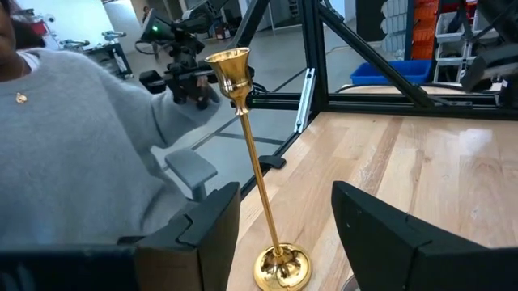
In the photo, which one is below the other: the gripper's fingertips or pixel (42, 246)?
Pixel (42, 246).

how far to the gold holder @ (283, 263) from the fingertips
Around 0.213 m.

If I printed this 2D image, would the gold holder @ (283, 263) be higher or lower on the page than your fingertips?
Lower.

